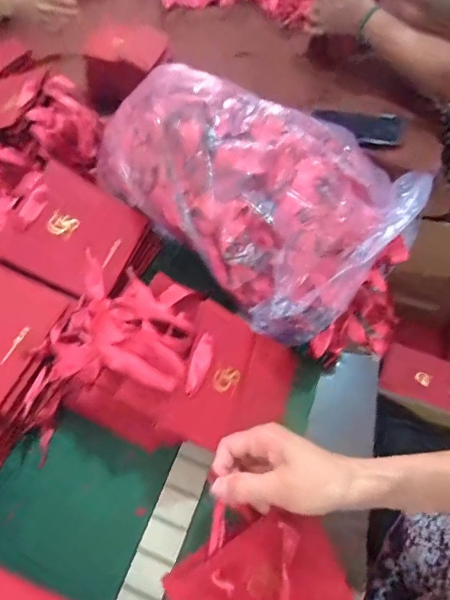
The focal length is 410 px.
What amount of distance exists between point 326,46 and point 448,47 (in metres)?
0.212

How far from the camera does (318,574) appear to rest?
1.240 ft

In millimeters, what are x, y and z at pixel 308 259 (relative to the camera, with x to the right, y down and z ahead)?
(93, -45, 454)

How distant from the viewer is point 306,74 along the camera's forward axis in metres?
0.921

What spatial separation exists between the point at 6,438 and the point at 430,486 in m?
0.409

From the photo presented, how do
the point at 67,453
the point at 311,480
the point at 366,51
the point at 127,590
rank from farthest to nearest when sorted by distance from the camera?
the point at 366,51 > the point at 67,453 > the point at 127,590 > the point at 311,480

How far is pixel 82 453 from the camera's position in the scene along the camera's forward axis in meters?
0.442

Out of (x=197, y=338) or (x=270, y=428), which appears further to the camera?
(x=197, y=338)

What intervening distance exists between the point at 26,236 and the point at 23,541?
324mm

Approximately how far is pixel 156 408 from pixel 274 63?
0.886 meters

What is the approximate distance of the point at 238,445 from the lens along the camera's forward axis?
13.83 inches

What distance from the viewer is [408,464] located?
33.3 cm

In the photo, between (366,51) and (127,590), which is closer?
(127,590)

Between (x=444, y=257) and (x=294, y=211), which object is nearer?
(x=294, y=211)

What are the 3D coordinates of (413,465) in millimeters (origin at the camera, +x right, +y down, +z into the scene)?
(154, 136, 333)

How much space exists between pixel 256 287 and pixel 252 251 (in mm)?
47

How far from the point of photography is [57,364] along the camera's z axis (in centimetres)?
43.3

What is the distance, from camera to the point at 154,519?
1.347ft

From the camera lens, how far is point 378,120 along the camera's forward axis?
2.364 ft

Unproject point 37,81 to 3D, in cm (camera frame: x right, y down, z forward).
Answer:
(-27.4, -32.0, 59.6)

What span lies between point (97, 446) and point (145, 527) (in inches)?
3.89

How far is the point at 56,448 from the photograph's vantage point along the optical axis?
1.444 feet

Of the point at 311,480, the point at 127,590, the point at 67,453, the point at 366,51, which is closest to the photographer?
the point at 311,480
